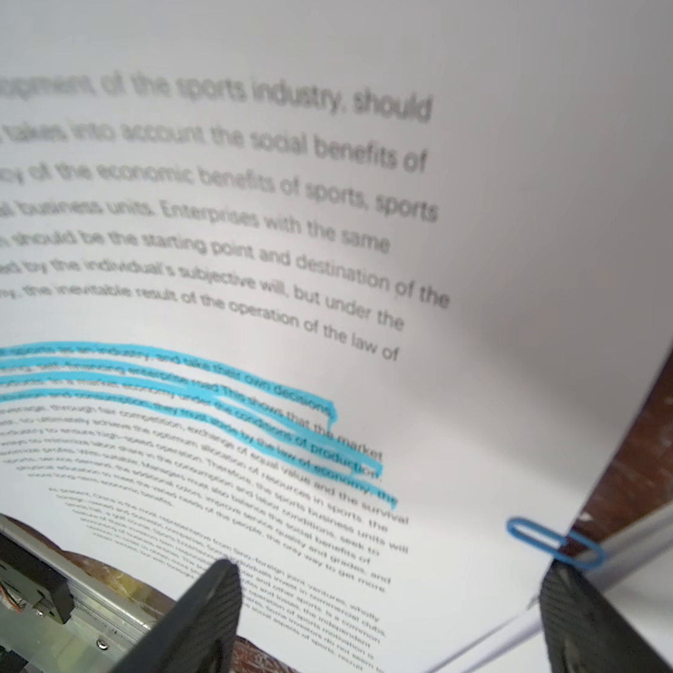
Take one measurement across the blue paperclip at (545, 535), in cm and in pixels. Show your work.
True span: about 2.0 cm
Edges: (511, 518), (601, 563)
Span in pixels = sqrt((601 - 511)^2 + (563 - 518)^2) = 101 px
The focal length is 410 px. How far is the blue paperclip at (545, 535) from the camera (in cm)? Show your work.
Depth = focal length * true span / span in pixels = 410 * 2.0 / 101 = 8.1 cm
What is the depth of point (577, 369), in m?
0.067
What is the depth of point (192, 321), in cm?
9.0
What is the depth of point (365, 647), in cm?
14.7
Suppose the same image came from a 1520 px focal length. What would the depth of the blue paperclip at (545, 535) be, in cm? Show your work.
Depth = focal length * true span / span in pixels = 1520 * 2.0 / 101 = 30.1 cm
